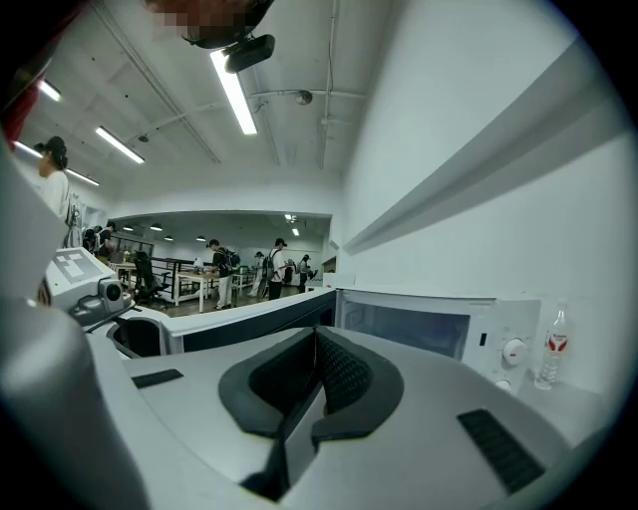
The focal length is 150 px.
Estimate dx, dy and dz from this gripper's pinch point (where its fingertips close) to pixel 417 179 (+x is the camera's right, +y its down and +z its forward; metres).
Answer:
(0.494, -0.407, 0.515)

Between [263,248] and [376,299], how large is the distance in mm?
4375

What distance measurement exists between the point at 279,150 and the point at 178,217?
4.51 metres

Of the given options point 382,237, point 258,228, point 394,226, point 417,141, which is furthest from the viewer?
point 258,228

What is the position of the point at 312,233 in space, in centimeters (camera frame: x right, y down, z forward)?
(-15.6, -55.0, 449.9)

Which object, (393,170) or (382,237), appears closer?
(393,170)

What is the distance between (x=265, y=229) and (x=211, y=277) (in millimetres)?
2147

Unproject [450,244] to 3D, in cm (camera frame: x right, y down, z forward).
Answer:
(63.1, -3.5, 58.6)

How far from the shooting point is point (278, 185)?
274.7 cm

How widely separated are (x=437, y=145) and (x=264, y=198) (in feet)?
9.12

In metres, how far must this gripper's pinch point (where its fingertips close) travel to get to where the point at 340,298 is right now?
0.28

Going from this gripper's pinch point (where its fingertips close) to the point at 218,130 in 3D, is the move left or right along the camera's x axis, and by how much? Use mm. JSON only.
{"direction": "left", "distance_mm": 1731}

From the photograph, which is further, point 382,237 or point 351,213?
point 351,213

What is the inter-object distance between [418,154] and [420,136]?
9.6 cm

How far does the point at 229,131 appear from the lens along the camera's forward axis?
6.618 ft

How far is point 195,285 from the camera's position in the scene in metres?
3.74

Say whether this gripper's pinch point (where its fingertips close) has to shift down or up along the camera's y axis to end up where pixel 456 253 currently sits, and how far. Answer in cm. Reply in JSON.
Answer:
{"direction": "up", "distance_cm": 4.5}

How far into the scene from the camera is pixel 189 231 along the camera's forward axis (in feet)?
13.61

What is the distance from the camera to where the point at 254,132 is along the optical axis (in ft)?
5.30

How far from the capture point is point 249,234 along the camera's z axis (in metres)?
4.33

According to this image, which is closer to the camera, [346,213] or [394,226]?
[394,226]

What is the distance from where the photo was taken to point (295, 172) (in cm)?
278.4

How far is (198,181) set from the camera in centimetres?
270.7

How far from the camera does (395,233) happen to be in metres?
1.13

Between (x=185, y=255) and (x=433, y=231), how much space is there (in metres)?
5.99

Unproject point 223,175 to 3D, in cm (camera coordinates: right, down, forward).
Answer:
(-201.4, -163.6, 274.3)

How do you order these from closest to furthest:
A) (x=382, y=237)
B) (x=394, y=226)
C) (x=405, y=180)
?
(x=405, y=180)
(x=394, y=226)
(x=382, y=237)
